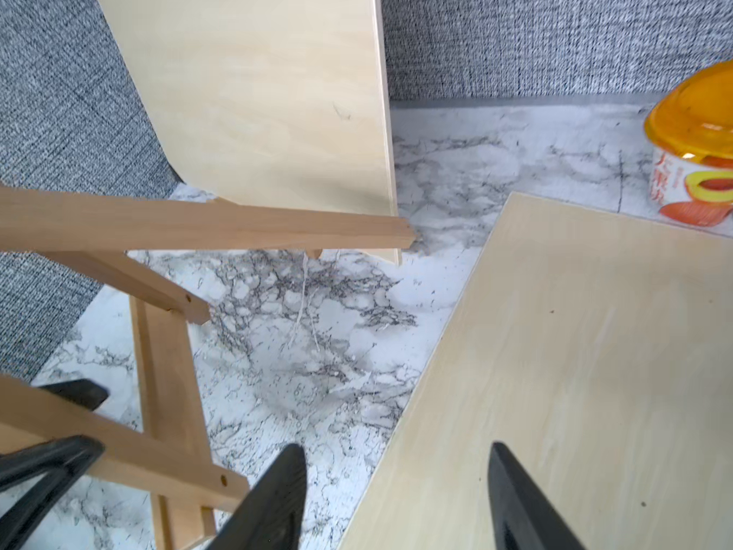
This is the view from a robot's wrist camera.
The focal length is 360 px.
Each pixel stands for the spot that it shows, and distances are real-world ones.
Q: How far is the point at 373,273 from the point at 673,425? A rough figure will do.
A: about 311 mm
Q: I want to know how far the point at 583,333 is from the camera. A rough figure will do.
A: about 316 mm
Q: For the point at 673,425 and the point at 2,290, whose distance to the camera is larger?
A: the point at 2,290
